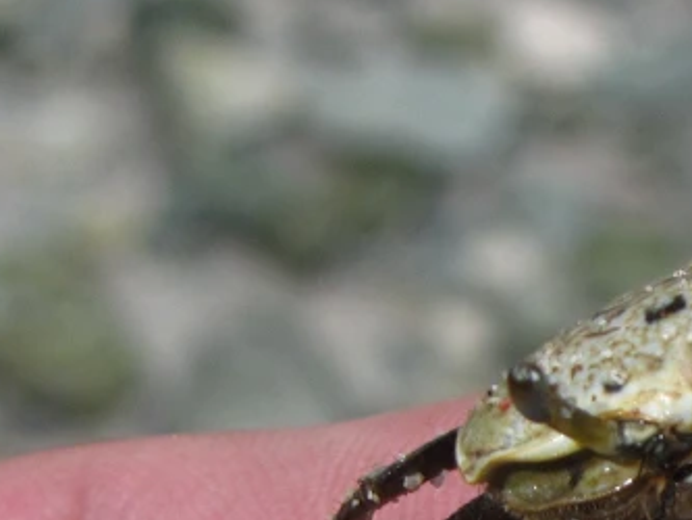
The camera sees the spot at pixel (x=460, y=53) at a depth of 32 cm.
The distance separating the wet rock located at (x=412, y=113) and the spot at pixel (x=655, y=329) is roughly 18 cm.
The wet rock located at (x=412, y=113) appears at a camera distance of 31 cm.
The 3D distance between the spot at pixel (x=574, y=236) and the spot at pixel (x=460, y=53) comes to 4 cm.
Between the spot at pixel (x=574, y=236) and the spot at pixel (x=655, y=329), the greater distance from the camera belongs to the spot at pixel (x=574, y=236).
In camera coordinates, the spot at pixel (x=335, y=78) has a depth of 31 cm.
